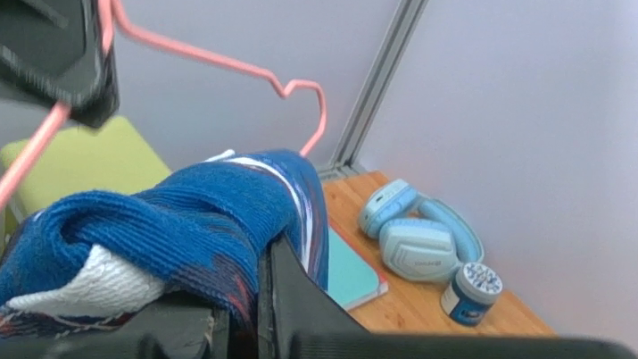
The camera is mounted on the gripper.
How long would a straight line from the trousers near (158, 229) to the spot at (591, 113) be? 85.1 cm
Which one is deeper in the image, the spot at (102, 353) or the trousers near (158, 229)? The trousers near (158, 229)
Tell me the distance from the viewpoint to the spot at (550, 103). 87.5 cm
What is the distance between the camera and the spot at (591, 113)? 83.9 cm
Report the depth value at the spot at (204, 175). 12.6 cm
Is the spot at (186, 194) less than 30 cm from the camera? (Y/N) Y
